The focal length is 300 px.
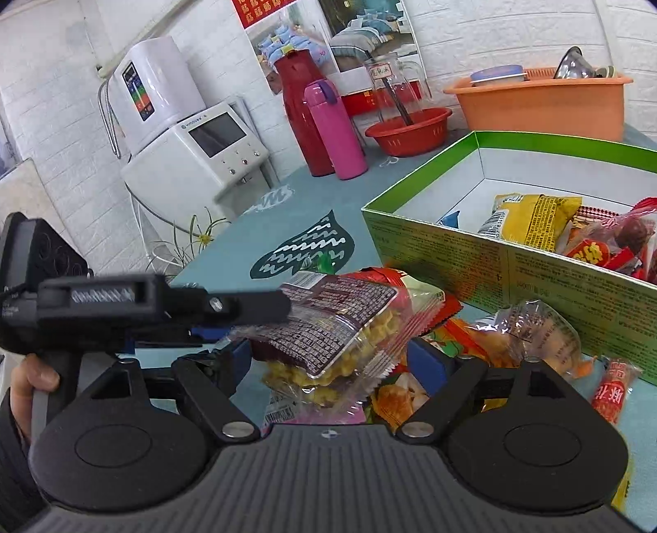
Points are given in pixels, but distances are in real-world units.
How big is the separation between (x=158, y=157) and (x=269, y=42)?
0.42m

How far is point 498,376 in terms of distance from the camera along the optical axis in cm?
7.8

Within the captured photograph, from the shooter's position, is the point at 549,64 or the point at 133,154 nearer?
the point at 549,64

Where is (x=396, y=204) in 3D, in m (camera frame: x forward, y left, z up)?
(0.278, -0.061, 0.057)

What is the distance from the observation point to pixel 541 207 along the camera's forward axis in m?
0.20

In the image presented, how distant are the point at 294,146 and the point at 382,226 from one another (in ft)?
2.15

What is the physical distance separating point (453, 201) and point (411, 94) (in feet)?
1.15

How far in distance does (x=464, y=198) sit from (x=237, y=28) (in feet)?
2.44

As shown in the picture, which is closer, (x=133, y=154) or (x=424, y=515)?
(x=424, y=515)

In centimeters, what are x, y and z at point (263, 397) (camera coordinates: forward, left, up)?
(22.1, 5.3, -10.4)

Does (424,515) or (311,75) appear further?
(311,75)

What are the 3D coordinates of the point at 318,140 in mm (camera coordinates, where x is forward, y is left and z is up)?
(616, 26, 268)

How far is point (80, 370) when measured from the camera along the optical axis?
0.12m

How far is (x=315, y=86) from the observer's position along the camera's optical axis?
474 millimetres

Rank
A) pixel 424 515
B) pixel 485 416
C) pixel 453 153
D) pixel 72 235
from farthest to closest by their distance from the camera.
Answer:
pixel 72 235 > pixel 453 153 > pixel 485 416 > pixel 424 515

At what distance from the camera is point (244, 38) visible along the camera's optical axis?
62.5cm

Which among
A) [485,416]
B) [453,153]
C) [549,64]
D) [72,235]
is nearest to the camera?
[485,416]

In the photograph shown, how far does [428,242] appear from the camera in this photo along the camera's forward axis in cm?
21.1

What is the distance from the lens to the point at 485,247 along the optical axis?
167mm

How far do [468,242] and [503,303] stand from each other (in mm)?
50

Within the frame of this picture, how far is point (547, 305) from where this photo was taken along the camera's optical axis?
13.4cm

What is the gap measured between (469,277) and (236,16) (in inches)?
33.50

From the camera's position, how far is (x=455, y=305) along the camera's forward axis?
0.714ft
